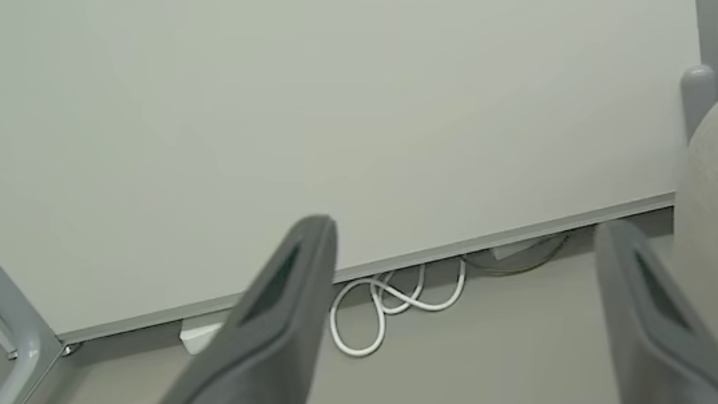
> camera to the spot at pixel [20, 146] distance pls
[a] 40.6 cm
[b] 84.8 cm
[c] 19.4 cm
[b]
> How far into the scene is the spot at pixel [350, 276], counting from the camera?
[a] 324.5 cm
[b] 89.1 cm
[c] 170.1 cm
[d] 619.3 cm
[b]
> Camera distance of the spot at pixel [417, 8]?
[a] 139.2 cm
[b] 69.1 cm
[b]
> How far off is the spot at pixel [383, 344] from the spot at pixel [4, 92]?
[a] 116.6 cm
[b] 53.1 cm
[b]
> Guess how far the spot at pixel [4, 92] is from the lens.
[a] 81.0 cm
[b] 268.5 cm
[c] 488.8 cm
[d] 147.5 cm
[a]
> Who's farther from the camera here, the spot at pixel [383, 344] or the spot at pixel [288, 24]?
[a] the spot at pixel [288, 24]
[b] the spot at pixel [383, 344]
[b]
